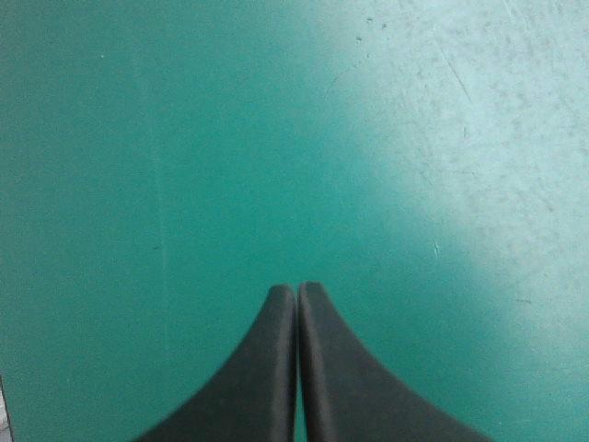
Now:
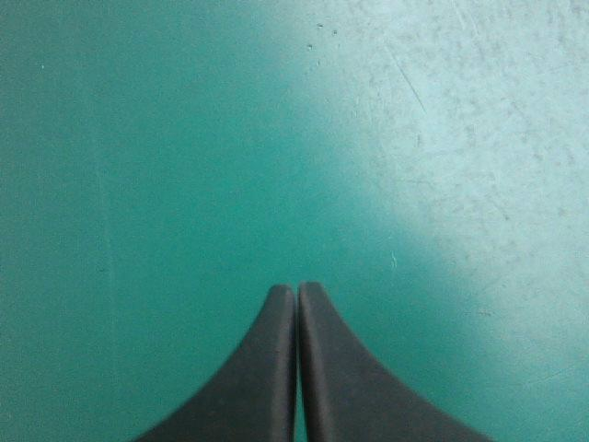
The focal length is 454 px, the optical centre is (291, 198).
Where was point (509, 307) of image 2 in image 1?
[549, 295]
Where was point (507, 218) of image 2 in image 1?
[551, 210]
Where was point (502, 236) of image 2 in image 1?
[546, 226]
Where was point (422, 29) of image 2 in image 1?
[472, 24]
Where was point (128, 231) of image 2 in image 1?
[182, 213]
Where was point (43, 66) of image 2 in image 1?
[105, 57]
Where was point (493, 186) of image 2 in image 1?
[538, 178]
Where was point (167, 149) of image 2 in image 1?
[220, 137]
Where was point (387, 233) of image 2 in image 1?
[431, 221]
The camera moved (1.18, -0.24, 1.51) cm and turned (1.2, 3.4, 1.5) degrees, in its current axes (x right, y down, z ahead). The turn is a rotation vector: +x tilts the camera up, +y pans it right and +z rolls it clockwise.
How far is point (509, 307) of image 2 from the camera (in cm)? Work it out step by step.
Match in image 1: (549, 295)
Lens distortion: small
Without the rotation = (549, 295) rotated by (-1.2, -3.4, -1.5) degrees = (518, 296)
Shift in y = 296 - 307 = -11 px
Pixels from centre = 296 - 198 = 98 px
Depth = (focal length * move down - pixels from centre * move ahead) / shift = (454 * (-0.24) - 98 * 1.51) / (-11) = (-108.96 - 147.98) / (-11) = -256.94 / (-11) = 23.4 cm
